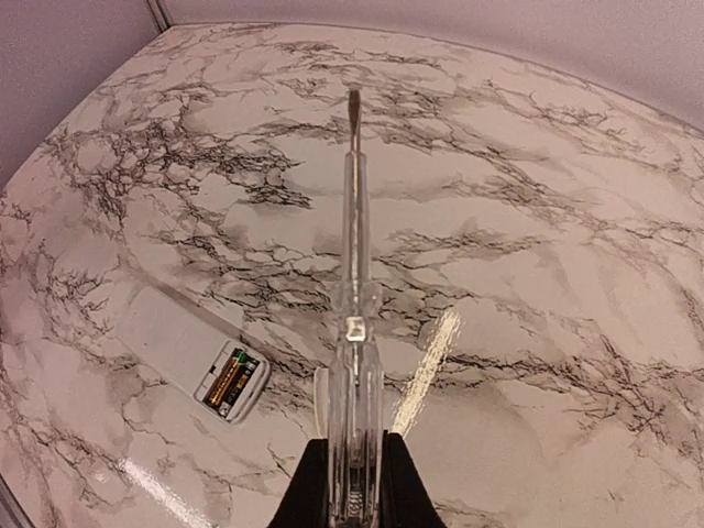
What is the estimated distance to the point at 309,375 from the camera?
248mm

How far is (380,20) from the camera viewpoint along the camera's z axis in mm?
489

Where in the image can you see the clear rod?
(352, 276)

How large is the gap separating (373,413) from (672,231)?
34.8 centimetres

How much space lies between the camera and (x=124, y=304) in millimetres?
297

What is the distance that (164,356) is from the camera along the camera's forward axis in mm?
248

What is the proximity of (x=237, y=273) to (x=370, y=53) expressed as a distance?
1.104 feet

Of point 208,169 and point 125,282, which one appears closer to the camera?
point 125,282

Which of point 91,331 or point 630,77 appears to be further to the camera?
point 630,77

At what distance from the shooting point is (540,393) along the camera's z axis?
218mm

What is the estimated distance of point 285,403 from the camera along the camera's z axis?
24.0 cm

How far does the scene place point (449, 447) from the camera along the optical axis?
211 mm

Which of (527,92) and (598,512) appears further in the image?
(527,92)

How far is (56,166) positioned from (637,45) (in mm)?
807

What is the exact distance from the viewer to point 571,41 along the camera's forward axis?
37.0 centimetres

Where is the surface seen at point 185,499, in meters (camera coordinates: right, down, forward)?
(-0.109, 0.164, 0.210)

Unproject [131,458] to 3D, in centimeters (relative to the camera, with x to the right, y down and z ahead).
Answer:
(-15.9, 14.7, 22.7)

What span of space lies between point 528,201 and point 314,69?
306 millimetres
